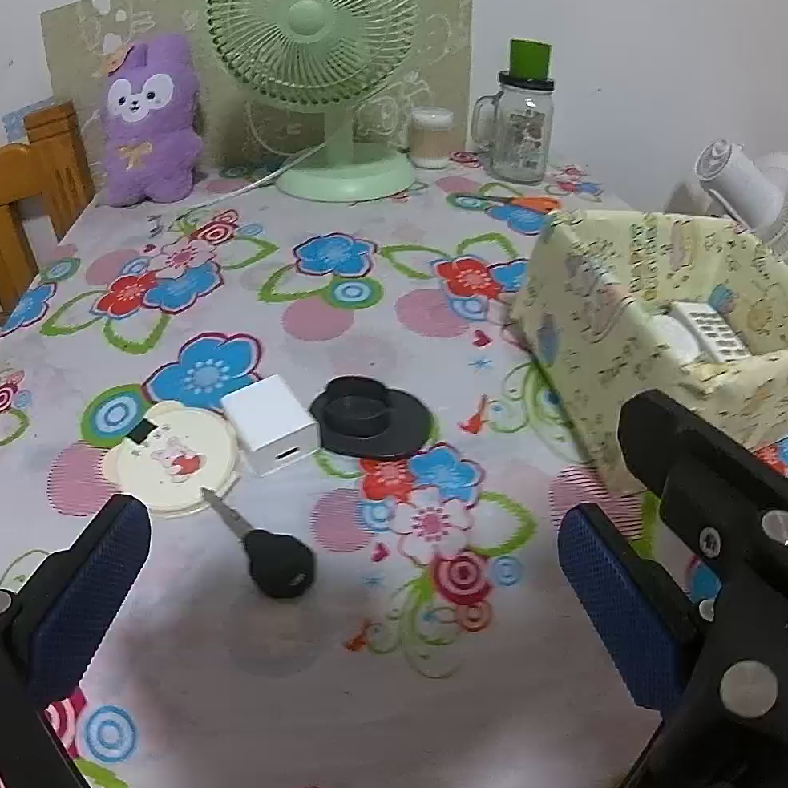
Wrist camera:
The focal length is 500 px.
Which way should the camera pan to push the box near (601,270) further from the centre of the view, left or right? Left
If the box near (601,270) were pushed sideways toward the image's middle, would it go right or left? Left
